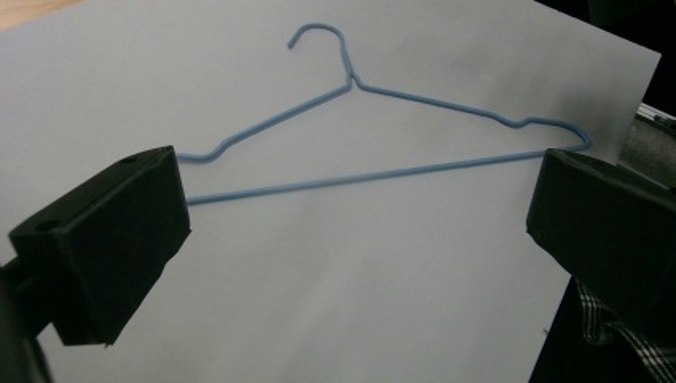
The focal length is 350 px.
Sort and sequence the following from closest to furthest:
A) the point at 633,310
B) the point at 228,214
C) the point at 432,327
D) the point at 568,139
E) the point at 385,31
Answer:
the point at 633,310 → the point at 432,327 → the point at 228,214 → the point at 568,139 → the point at 385,31

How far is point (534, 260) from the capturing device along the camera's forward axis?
24.6cm

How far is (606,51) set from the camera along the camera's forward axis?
40.2 cm

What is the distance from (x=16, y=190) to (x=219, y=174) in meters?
0.13

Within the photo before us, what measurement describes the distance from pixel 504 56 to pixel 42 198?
435mm

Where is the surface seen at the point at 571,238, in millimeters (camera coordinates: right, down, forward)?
(53, 11, 76)

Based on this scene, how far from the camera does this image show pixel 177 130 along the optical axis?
0.892 feet

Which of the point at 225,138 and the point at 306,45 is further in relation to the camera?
the point at 306,45

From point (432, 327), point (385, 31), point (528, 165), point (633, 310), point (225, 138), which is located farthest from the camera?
point (385, 31)

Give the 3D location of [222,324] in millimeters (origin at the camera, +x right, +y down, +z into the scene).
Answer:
(-66, 77, 198)

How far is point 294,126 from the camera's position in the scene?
0.942ft

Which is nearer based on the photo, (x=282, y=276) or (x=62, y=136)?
(x=282, y=276)

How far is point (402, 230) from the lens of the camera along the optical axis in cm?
24.6

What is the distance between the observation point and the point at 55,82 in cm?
28.4

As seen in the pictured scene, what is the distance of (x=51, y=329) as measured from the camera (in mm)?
185

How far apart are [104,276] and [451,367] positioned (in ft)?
0.65

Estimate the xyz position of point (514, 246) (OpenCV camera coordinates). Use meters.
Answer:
(0.130, 0.041, 0.250)

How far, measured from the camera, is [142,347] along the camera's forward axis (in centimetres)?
18.7

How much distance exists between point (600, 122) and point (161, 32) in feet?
1.43

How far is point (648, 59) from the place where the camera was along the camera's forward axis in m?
0.40

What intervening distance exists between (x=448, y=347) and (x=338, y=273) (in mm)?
79

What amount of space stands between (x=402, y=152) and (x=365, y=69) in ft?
0.34

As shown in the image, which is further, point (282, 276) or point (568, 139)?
point (568, 139)
